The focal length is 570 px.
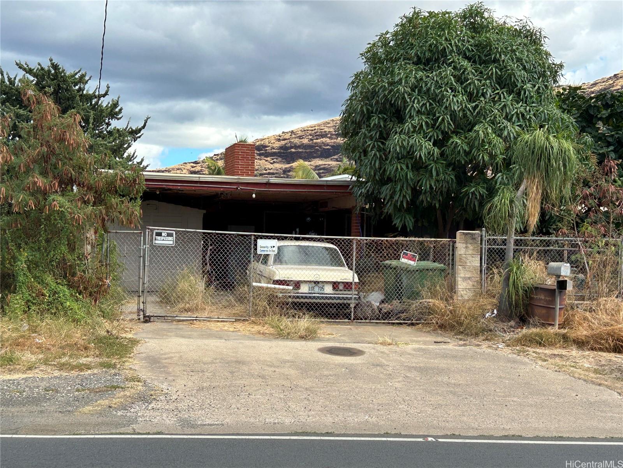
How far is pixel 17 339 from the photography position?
7785mm

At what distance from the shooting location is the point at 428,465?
4629mm

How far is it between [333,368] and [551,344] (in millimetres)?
4172

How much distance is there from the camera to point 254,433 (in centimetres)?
530

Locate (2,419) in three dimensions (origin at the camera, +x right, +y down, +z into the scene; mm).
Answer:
(-2946, 1764, 5406)

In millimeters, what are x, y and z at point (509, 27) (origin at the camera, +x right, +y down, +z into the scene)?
(4962, -5157, 14164)

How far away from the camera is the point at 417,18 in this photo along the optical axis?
13.6 m

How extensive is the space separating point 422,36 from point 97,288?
30.1ft

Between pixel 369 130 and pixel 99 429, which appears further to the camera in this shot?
pixel 369 130

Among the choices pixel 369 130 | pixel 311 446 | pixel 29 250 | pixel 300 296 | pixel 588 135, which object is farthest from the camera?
pixel 588 135

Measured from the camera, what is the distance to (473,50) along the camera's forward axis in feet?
43.7

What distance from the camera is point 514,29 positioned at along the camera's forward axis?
47.3 ft

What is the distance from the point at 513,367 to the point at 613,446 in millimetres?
2940

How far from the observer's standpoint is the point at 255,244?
1792 centimetres

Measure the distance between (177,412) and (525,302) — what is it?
7218 millimetres

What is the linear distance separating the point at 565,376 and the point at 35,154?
8.56m

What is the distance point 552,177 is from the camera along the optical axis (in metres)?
9.94

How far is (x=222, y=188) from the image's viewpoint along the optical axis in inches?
557

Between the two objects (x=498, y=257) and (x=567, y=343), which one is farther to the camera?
(x=498, y=257)

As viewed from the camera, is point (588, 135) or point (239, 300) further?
point (588, 135)

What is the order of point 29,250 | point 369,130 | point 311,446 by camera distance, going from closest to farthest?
1. point 311,446
2. point 29,250
3. point 369,130

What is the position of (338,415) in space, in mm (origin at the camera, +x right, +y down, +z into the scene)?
(283, 1872, 5848)

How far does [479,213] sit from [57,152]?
8842 mm
